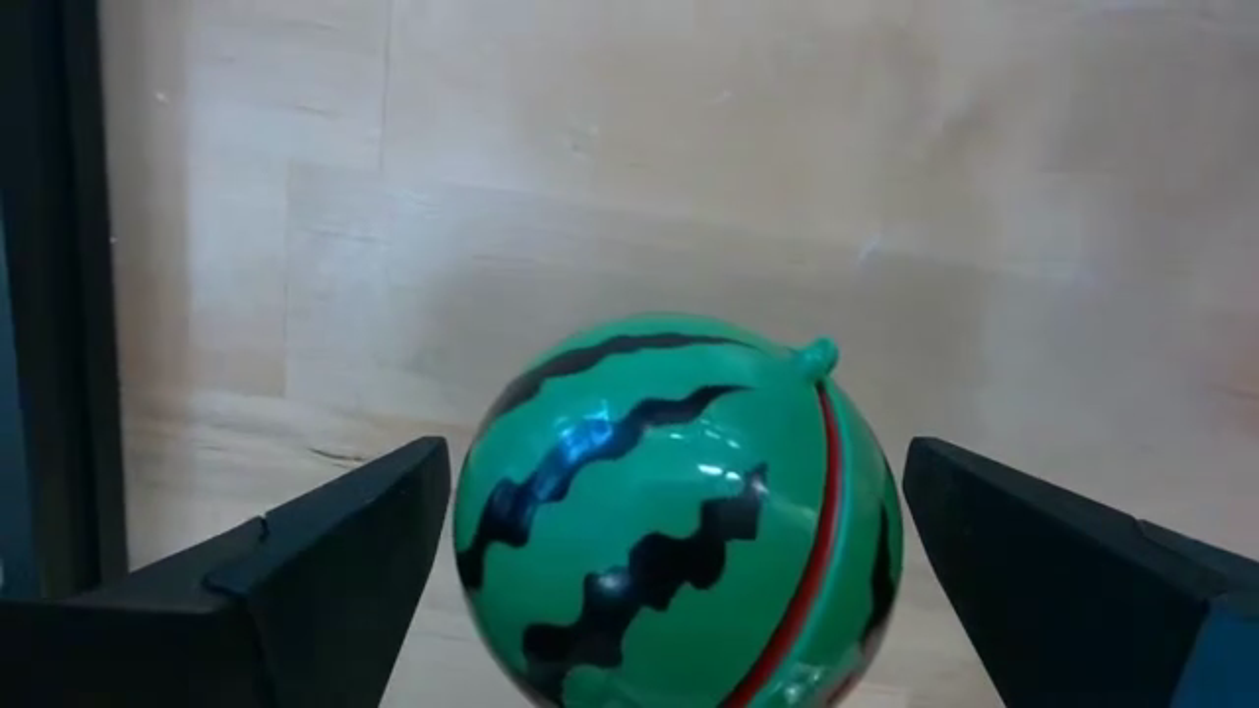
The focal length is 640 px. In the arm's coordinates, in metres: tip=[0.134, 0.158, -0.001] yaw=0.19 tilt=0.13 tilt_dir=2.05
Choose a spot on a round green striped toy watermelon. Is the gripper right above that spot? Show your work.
Round green striped toy watermelon: at (677, 516)
Going straight down, the gripper lands at: (693, 471)
Offset right in the image ≈ -0.004 m
Offset up in the image ≈ 0.007 m, ignoring height (the point only appears below the landing spot because of the viewpoint)
Image right, in the arm's axes = (cos(yaw), sin(yaw)) = (cos(0.19), sin(0.19)) = (0.982, 0.189)
Image up, in the arm's axes = (-sin(yaw), cos(yaw)) = (-0.189, 0.982)
Move = offset right · image right + offset up · image up = -0.004 · (0.982, 0.189) + 0.007 · (-0.189, 0.982) = (-0.005, 0.006) m
Goal = tip + move = (0.134, 0.158) + (-0.005, 0.006) = (0.129, 0.164) m
Distance to move = √((-0.005)² + 0.006²) = 0.008 m
Lined up (within 0.02 m)? 0.008 < 0.02, so yes
